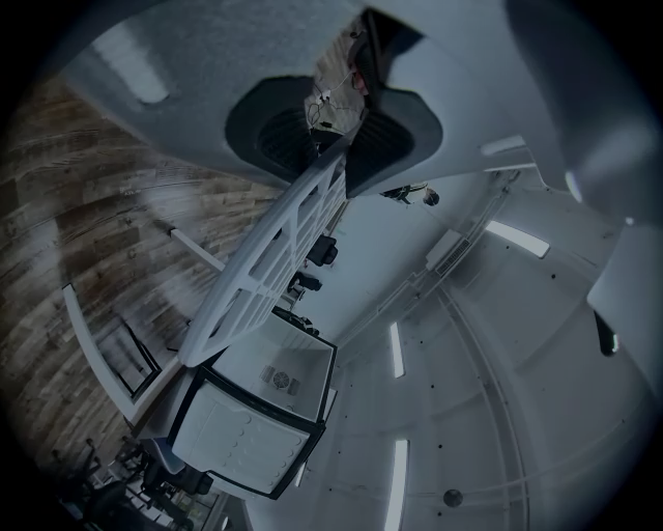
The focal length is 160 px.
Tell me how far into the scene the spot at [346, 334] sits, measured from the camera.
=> About 4.42 m.
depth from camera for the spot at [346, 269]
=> About 3.84 m.
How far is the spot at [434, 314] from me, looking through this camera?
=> About 2.91 m.
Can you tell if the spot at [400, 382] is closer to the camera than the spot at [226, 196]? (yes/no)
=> No.
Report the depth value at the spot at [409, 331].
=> About 3.26 m.
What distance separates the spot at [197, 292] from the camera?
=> About 1.27 m.
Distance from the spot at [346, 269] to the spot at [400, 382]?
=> About 2.75 m.
